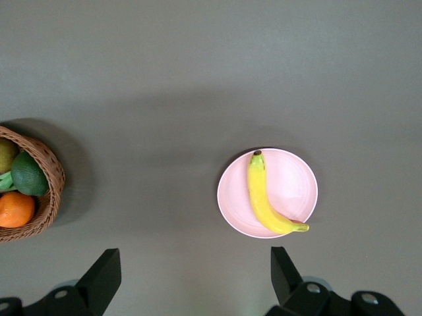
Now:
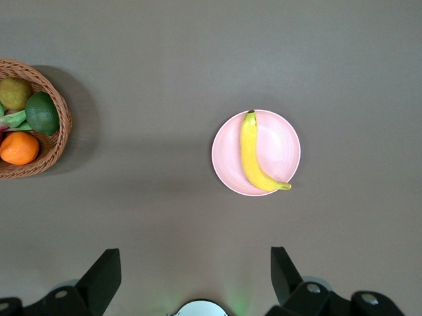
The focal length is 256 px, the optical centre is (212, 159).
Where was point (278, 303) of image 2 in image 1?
on the gripper
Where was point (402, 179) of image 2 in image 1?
out of view
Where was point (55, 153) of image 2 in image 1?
[50, 214]
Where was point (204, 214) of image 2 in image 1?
[216, 255]
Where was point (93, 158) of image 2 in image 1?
[93, 208]
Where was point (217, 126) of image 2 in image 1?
[222, 167]
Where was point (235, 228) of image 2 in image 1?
[250, 267]
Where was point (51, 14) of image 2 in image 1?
[21, 62]
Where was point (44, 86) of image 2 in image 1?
[26, 149]
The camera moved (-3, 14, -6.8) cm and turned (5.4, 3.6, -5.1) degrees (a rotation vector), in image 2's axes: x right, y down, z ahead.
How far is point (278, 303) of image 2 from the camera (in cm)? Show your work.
Same point in image 1: it moves with the camera, so can't triangulate
Estimated depth: about 69.1 cm
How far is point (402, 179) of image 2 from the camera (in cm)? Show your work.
Same point in image 1: out of view, so can't triangulate
Estimated depth: about 60.2 cm
